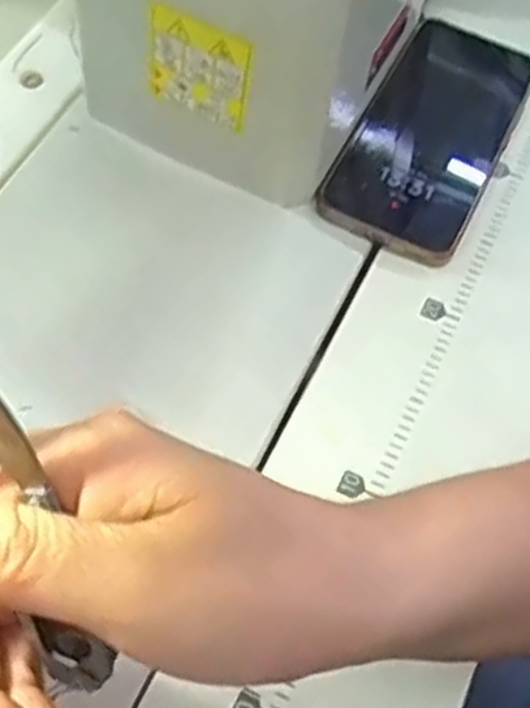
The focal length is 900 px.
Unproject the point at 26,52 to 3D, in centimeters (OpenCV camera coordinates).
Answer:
(-12.9, -16.3, 48.6)

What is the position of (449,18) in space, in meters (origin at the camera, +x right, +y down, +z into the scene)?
(0.110, -0.199, 0.519)

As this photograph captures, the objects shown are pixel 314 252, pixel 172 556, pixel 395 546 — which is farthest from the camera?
pixel 314 252

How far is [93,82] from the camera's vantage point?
0.443 metres

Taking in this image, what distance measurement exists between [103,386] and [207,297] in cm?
6.6

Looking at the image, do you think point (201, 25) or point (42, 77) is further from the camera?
point (42, 77)

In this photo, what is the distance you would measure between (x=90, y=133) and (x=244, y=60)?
119 millimetres

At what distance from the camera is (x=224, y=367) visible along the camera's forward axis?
427 mm

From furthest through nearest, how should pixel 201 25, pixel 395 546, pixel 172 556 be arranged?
pixel 201 25 > pixel 395 546 > pixel 172 556

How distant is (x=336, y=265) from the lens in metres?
0.445

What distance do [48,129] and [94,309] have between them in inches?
4.09

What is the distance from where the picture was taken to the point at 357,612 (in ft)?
0.716

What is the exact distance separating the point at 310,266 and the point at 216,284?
0.047 metres

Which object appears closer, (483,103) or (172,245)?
(172,245)

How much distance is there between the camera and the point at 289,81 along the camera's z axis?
0.389 metres

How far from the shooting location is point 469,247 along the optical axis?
448 millimetres

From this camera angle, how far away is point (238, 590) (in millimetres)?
206

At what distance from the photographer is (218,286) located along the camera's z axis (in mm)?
445

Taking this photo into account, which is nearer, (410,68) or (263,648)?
(263,648)

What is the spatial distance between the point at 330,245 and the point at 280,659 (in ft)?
0.883

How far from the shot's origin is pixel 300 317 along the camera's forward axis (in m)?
0.434

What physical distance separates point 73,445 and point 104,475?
10 mm

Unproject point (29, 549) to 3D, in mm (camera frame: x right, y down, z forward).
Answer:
(-50, 41, 198)
